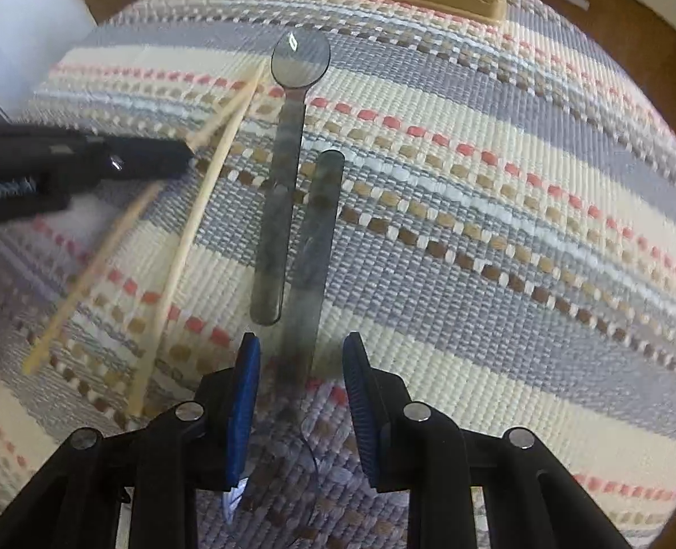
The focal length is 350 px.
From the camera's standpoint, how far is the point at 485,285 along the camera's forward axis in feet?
0.442

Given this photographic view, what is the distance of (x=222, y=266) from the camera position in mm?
143

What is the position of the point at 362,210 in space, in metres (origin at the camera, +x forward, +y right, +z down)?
(0.147, 0.010, -0.027)

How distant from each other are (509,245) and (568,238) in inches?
1.39

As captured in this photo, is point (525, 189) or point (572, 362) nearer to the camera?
point (572, 362)

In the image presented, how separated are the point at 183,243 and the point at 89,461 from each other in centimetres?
10.8

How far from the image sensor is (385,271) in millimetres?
139

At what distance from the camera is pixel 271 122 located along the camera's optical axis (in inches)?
6.48

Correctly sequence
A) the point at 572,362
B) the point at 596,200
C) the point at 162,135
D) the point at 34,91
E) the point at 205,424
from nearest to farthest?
the point at 205,424
the point at 572,362
the point at 596,200
the point at 162,135
the point at 34,91

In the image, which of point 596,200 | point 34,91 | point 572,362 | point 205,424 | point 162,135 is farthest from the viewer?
point 34,91

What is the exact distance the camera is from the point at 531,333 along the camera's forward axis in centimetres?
12.8

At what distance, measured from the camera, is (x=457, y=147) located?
0.507 ft

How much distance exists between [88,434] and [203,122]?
0.162 metres

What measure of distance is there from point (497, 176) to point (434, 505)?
141mm

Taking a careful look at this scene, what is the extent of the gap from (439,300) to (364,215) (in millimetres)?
47

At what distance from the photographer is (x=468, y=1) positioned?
19.8 centimetres

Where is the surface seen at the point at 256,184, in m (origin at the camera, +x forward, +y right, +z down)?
(0.154, -0.037, -0.041)

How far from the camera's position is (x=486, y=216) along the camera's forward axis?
143mm

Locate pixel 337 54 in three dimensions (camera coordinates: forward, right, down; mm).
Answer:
(178, 3, -129)

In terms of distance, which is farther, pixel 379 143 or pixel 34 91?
pixel 34 91

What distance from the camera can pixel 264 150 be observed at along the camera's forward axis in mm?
160

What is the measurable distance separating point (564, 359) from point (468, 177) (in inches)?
3.61
